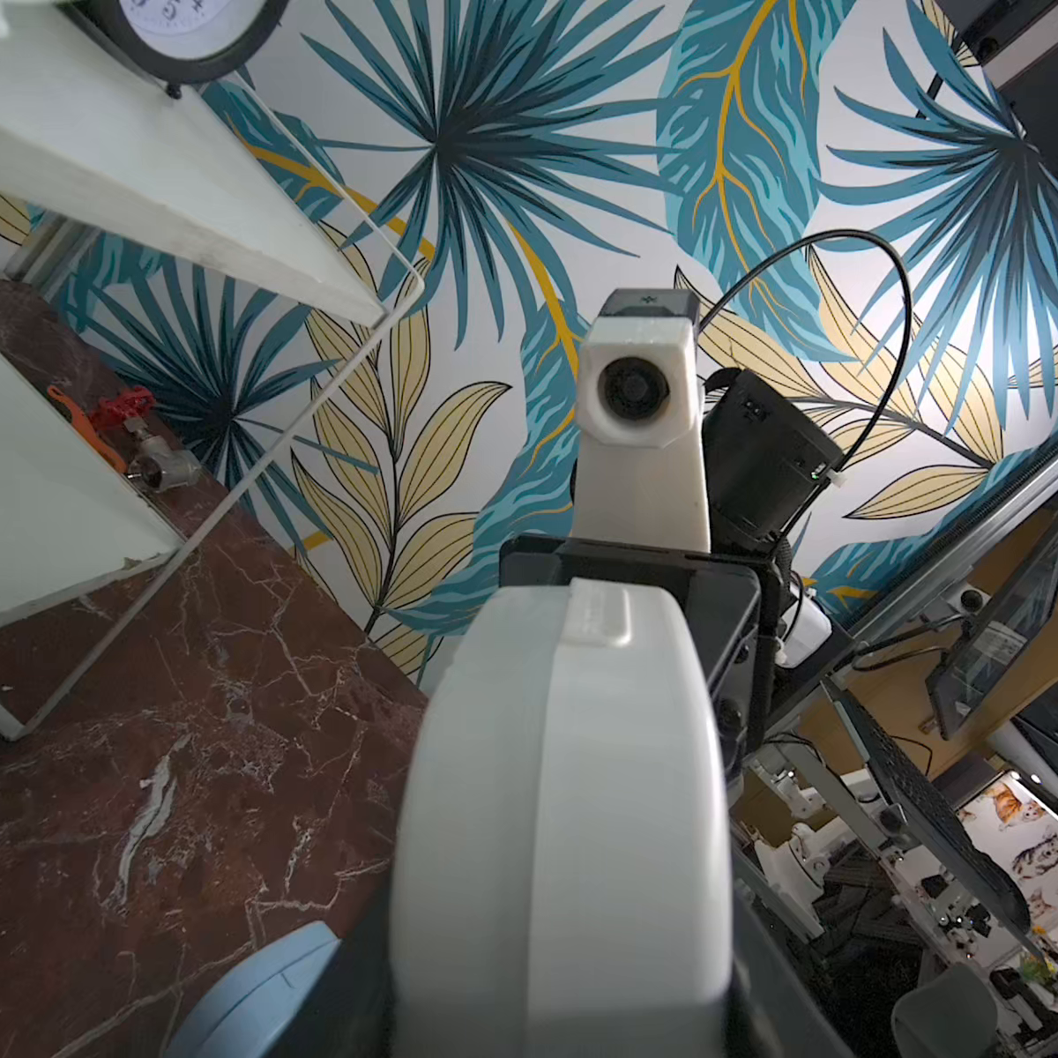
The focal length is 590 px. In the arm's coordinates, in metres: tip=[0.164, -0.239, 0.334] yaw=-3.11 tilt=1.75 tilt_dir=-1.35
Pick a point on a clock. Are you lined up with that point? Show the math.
Clock: pixel (189, 41)
Where the gripper would land, going straight down: below the image
Gap right in the image ≈ -0.234 m
Gap up in the image ≈ 0.173 m
Image right, in the arm's axes = (cos(yaw), sin(yaw)) = (cos(-3.11), sin(-3.11)) = (-1.000, -0.032)
Image up, in the arm's axes = (-sin(yaw), cos(yaw)) = (0.032, -1.000)
Move = gap right × image right + gap up × image up = -0.234 × (-1.000, -0.032) + 0.173 × (0.032, -1.000) = (0.240, -0.166) m
Goal = tip + move = (0.164, -0.239) + (0.240, -0.166) = (0.404, -0.405) m
Distance to move = √(0.240² + (-0.166)²) = 0.292 m
Lined up (within 0.02 m)? 0.292 ≥ 0.02, so no
